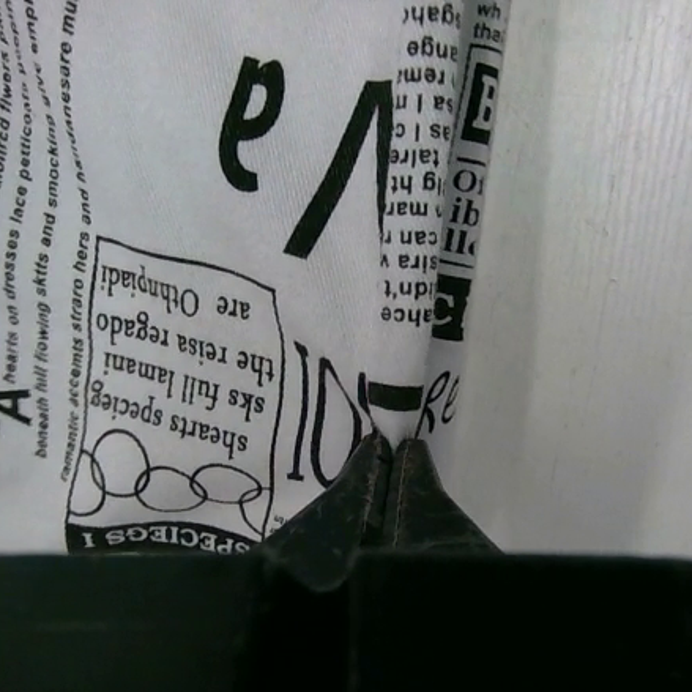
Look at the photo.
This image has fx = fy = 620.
lateral move to align with the cloth near x=166, y=237 (inches; count right as positive): -3
